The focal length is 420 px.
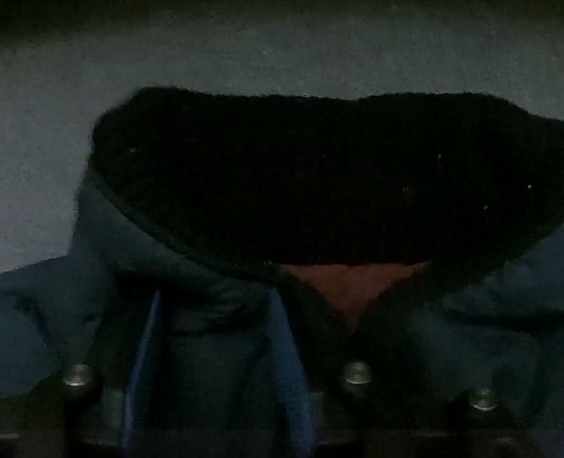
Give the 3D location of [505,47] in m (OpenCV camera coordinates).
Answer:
(0.099, -0.072, 0.150)

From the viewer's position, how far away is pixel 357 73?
0.480 feet

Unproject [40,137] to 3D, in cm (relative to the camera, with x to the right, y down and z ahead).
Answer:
(-9.4, -3.4, 14.1)

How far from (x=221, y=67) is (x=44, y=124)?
0.244 feet

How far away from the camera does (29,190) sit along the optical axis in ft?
0.44

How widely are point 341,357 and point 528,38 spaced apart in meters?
0.16

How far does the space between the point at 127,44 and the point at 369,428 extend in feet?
0.53

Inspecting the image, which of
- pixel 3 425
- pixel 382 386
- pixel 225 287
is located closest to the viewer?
pixel 3 425

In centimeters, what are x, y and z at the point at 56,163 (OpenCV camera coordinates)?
(-8.3, -2.3, 13.8)

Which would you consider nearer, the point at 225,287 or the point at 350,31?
the point at 225,287

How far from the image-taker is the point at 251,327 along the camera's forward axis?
11.9 cm

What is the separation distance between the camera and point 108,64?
0.15 m

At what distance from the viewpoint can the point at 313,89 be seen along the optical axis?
144 millimetres

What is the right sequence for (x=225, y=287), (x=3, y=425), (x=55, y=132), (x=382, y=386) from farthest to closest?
(x=55, y=132) > (x=225, y=287) > (x=382, y=386) > (x=3, y=425)

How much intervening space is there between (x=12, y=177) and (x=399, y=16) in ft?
0.56

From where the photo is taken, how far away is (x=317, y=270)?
130 mm

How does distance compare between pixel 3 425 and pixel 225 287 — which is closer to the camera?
pixel 3 425

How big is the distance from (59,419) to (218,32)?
14.5cm

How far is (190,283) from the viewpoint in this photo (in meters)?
0.11

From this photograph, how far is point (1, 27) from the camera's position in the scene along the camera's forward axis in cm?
15.9

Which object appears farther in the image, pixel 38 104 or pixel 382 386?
pixel 38 104

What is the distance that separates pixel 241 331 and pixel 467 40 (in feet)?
0.47

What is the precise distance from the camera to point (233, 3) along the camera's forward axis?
0.16 m
